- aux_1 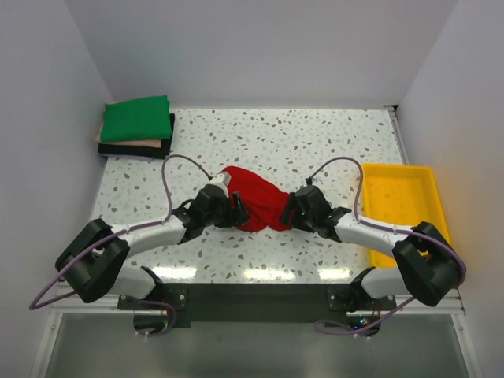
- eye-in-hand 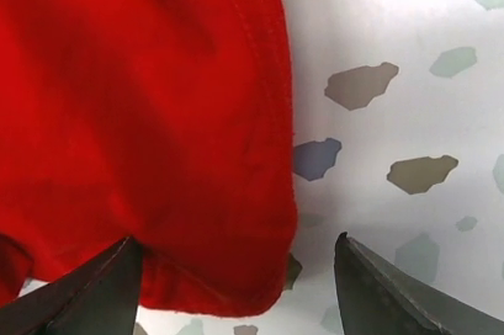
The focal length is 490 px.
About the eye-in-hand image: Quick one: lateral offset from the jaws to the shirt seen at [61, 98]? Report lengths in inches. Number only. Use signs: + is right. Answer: -2.2
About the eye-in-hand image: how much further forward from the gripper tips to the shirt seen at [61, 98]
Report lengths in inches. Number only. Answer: 1.4
